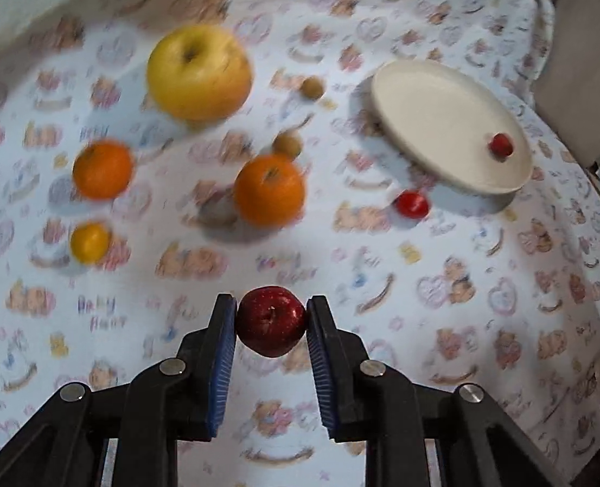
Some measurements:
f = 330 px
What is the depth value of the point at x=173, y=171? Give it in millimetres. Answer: 251
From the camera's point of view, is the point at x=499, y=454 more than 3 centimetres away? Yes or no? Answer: Yes
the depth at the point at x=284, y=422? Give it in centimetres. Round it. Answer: 18
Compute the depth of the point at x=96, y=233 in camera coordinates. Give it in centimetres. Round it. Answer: 19
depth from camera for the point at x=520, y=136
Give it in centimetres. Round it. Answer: 31
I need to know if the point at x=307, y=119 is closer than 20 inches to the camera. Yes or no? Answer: Yes
